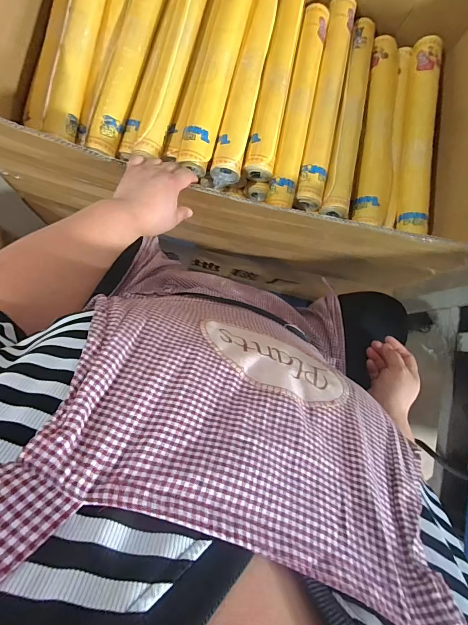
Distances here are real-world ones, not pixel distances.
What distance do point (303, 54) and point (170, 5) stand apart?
30.9 centimetres

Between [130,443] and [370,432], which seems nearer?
[130,443]

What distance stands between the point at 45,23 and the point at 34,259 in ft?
2.371

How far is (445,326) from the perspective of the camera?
1.033 meters

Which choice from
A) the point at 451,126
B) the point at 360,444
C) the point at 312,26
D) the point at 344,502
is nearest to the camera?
the point at 344,502

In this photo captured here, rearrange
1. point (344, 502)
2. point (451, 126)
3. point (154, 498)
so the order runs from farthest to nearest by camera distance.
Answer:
point (451, 126) > point (344, 502) > point (154, 498)

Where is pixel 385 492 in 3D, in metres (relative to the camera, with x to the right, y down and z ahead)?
(0.100, 0.119, 0.230)

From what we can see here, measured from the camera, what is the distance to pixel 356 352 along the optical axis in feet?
2.043

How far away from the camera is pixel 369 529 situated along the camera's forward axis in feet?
0.656

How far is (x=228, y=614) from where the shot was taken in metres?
0.145

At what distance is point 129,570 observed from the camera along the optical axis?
141mm

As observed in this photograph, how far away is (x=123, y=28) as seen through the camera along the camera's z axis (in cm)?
71.9

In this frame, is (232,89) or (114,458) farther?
(232,89)

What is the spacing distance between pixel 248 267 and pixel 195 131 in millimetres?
377

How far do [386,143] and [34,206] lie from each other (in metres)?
0.883

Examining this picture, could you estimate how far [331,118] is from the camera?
2.640 feet

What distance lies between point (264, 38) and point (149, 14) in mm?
248

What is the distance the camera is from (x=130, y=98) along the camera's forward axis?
72.0 centimetres

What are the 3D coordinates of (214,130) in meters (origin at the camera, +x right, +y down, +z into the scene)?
(-0.040, -0.369, 0.699)

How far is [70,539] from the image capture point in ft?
0.461

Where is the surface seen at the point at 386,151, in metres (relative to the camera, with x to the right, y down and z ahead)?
(0.384, -0.405, 0.867)

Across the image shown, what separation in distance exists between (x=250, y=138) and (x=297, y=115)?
0.139 m

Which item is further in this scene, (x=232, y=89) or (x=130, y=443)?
(x=232, y=89)
